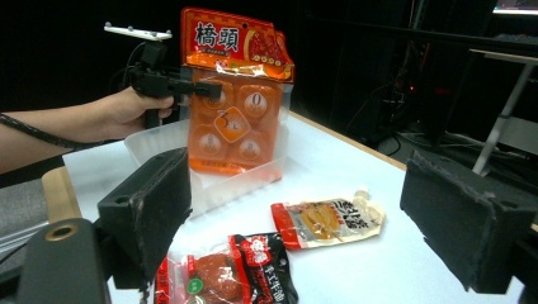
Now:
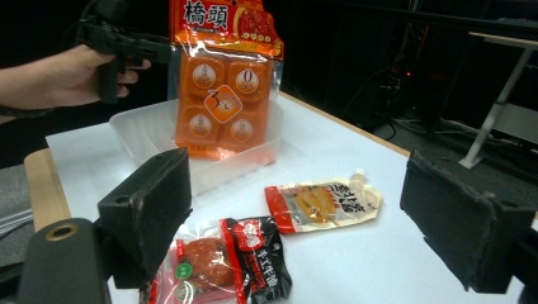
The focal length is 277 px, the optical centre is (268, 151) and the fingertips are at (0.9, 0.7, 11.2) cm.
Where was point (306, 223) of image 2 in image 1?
[311, 239]
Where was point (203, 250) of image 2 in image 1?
[213, 265]
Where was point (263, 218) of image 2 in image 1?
[269, 234]
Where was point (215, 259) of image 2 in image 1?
[224, 274]
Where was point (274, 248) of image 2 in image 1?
[281, 264]
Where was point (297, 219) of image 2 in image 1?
[302, 236]
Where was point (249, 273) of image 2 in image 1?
[257, 289]
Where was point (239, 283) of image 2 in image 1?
[247, 298]
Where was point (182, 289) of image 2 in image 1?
[193, 303]
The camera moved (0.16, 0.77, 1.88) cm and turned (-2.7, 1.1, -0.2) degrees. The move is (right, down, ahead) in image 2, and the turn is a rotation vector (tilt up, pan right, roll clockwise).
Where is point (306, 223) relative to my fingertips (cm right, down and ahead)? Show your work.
Same point in image 1: (311, 239)
Lens distortion: small
With the camera's turn undone = (311, 239) rotated by (2.7, -1.1, 0.2) degrees = (305, 225)
Shift in y = 225 - 223 = 2 px, too small to triangulate
Depth: about 34.6 cm
Right of the camera = (x - centre x) * depth / focal length = (306 - 268) * 34.6 / 277 = 4.7 cm
Down from the camera = (y - centre y) * depth / focal length = (223 - 151) * 34.6 / 277 = 9.0 cm
Offset = (right, down, depth) - fingertips = (4.7, 9.0, 34.6) - (0.9, 0.7, 11.2) = (3.8, 8.3, 23.4) cm
Would closing now pinch that exact spot? no
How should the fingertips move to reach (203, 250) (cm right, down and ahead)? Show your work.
Same point in image 1: (213, 265)
Lens distortion: small
With the camera's turn undone = (213, 265) rotated by (2.7, -1.1, 0.2) degrees = (208, 250)
Shift in x = 208 - 203 = 5 px, too small to triangulate
Depth: about 29.6 cm
Right of the camera = (x - centre x) * depth / focal length = (203 - 268) * 29.6 / 277 = -6.9 cm
Down from the camera = (y - centre y) * depth / focal length = (250 - 151) * 29.6 / 277 = 10.6 cm
Offset = (right, down, depth) - fingertips = (-6.9, 10.6, 29.6) - (0.9, 0.7, 11.2) = (-7.8, 9.9, 18.4) cm
Would closing now pinch that exact spot? no
